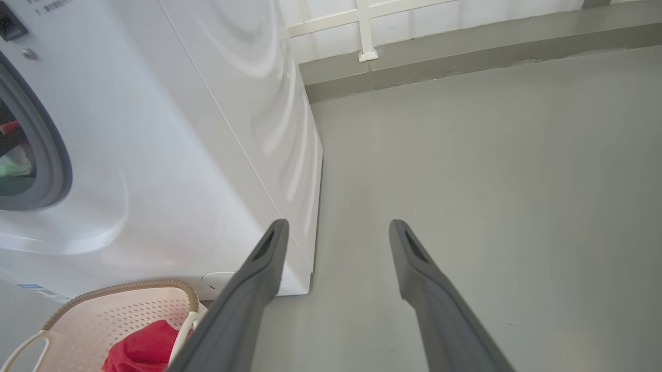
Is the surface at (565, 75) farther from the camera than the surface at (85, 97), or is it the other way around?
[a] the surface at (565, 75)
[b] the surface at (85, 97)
[a]
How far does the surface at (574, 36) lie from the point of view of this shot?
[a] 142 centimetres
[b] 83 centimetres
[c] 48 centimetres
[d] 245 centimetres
[b]
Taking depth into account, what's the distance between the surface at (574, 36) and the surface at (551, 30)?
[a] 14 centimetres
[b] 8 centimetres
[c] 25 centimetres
[b]
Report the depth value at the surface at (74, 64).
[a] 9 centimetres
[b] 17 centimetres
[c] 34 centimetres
[b]
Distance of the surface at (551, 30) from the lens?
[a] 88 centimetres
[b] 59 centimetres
[a]
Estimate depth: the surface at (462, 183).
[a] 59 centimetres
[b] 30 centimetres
[a]
